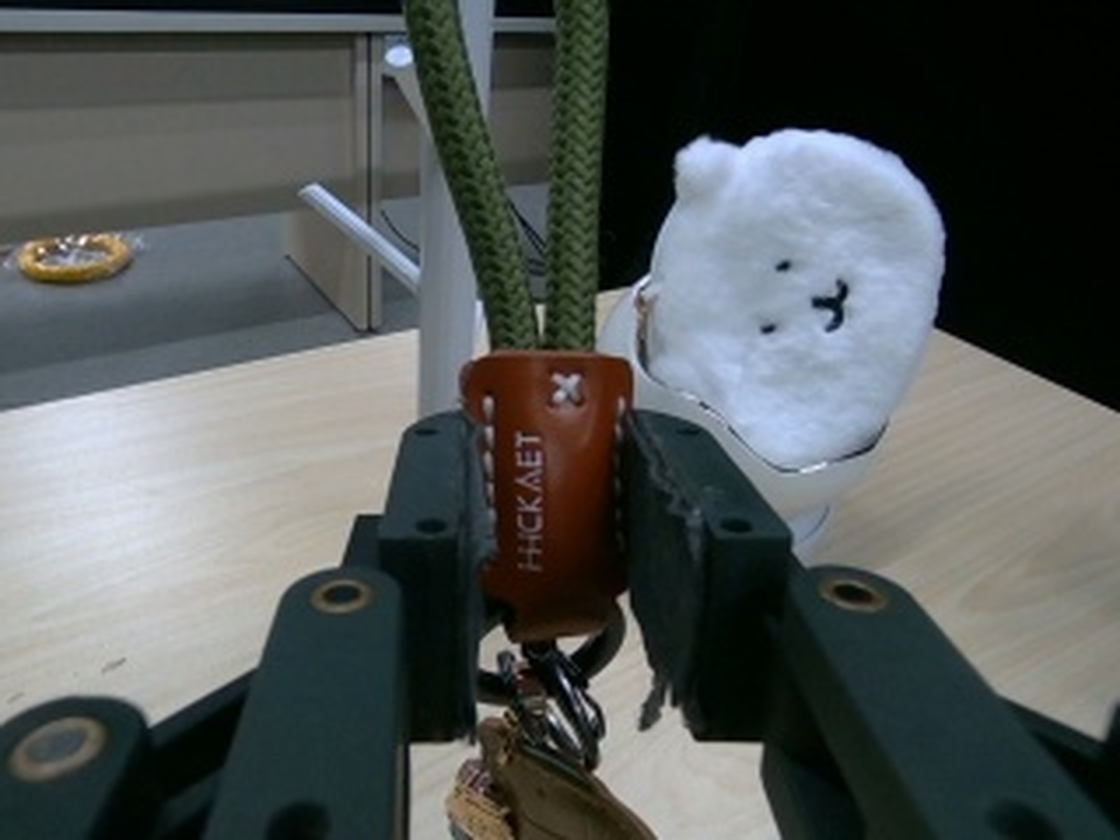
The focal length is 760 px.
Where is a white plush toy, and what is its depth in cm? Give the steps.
Pixel: (796, 267)
Opposite edges: (752, 449), (831, 134)
Apparent span = sqrt((831 - 752)**2 + (449 - 134)**2) = 325 px
Actual span ~ 13.6 cm
Depth = focal length * actual span / apparent span = 760 * 13.6 / 325 = 31.8 cm
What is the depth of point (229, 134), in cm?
146.3
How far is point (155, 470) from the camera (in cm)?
38.4
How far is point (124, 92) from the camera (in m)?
1.330
